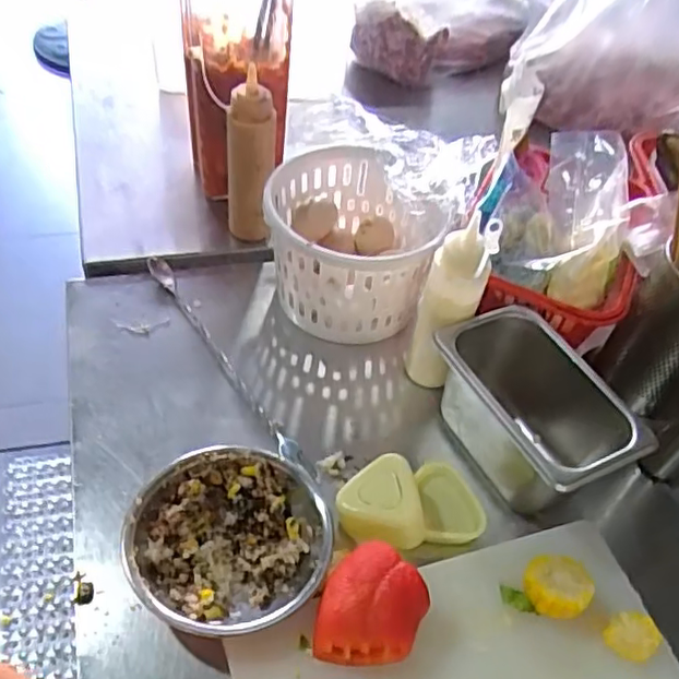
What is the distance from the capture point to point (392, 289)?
24.71 inches

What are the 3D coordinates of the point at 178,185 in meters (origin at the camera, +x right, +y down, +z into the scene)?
(-0.182, -0.170, 0.789)

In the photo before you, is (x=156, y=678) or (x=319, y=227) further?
(x=319, y=227)

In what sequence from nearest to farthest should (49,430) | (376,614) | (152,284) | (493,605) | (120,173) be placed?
(376,614), (493,605), (152,284), (120,173), (49,430)

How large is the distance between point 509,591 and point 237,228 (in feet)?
1.451

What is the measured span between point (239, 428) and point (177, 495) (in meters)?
0.099

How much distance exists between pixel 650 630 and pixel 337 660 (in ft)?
0.744

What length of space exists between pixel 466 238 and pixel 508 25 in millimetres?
673

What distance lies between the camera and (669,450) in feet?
1.939

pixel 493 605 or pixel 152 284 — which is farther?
pixel 152 284

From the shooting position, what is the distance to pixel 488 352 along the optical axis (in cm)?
59.5

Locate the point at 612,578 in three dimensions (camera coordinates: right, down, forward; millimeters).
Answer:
(207, 181, 503)

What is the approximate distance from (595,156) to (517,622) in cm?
43.7

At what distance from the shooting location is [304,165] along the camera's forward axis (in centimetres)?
68.9

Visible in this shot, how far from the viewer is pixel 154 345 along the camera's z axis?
0.637 m

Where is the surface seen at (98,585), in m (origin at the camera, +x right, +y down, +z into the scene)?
(-0.182, 0.186, 0.490)

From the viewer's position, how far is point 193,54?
0.619 meters

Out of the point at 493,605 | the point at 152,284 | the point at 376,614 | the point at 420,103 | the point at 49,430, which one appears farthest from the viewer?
the point at 49,430

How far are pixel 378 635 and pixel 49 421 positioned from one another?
1.124 metres

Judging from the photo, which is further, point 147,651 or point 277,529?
point 277,529

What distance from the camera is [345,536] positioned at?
53.2 centimetres

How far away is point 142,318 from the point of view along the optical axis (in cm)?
64.4

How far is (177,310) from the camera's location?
2.195 ft
